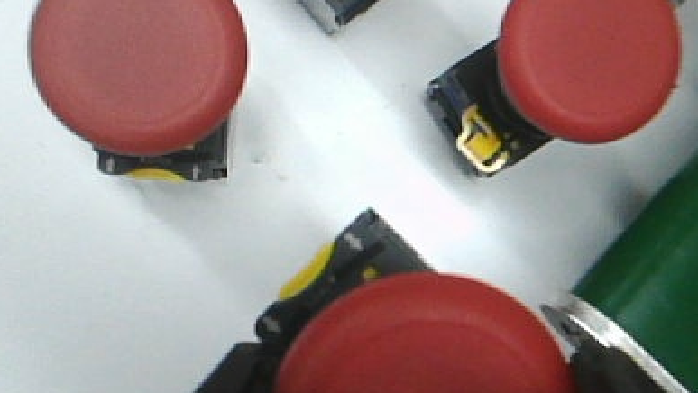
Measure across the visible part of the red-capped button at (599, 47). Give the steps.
Physical size ~ 3.7 cm
Endpoints: (498, 47), (679, 47)
Apparent size = 679 - 498 = 181 px
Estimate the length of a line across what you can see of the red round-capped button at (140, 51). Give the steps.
Physical size ~ 3.8 cm
Endpoints: (31, 51), (246, 51)
Apparent size = 246 - 31 = 215 px
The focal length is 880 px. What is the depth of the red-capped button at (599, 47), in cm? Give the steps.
Depth = focal length * physical size / apparent size = 880 * 3.7 / 181 = 18.0 cm
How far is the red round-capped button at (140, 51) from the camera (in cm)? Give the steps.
Depth = focal length * physical size / apparent size = 880 * 3.8 / 215 = 15.6 cm
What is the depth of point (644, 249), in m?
0.18
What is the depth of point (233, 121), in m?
0.23
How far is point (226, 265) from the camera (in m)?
0.23
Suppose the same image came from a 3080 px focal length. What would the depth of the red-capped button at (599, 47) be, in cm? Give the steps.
Depth = focal length * physical size / apparent size = 3080 * 3.7 / 181 = 63.0 cm
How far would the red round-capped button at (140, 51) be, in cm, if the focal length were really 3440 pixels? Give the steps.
Depth = focal length * physical size / apparent size = 3440 * 3.8 / 215 = 60.8 cm
